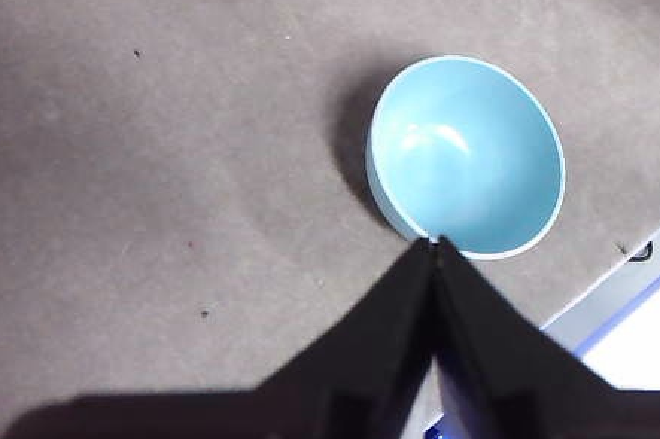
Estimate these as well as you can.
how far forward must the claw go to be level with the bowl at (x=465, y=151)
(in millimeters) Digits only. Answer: 293
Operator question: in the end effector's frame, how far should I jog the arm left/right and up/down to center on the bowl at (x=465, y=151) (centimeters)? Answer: right: 2.1, down: 9.7
